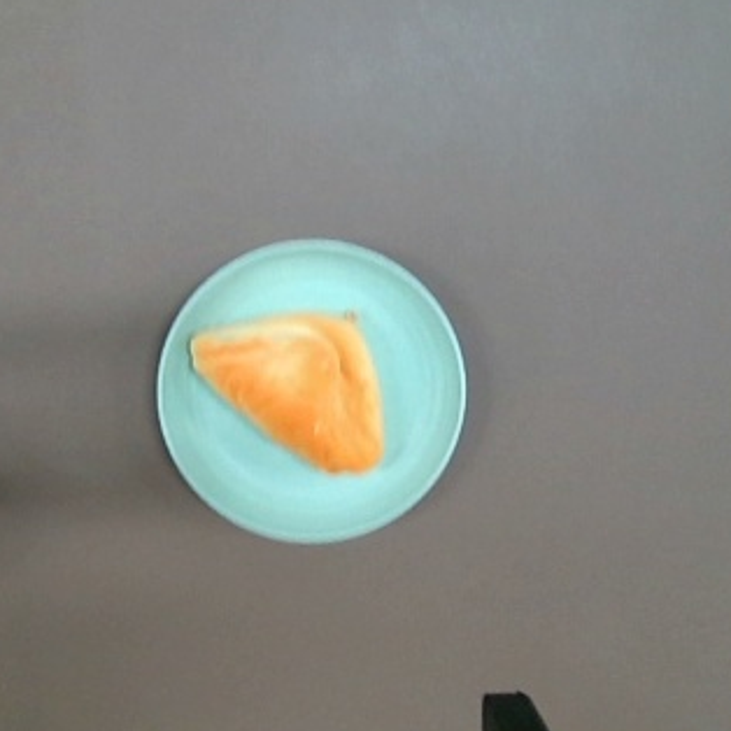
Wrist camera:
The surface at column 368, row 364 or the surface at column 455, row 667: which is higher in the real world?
the surface at column 368, row 364
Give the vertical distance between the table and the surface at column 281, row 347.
38 millimeters
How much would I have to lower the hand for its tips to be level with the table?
448 millimeters
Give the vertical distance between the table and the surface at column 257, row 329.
24 millimeters
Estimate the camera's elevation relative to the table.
586 millimeters
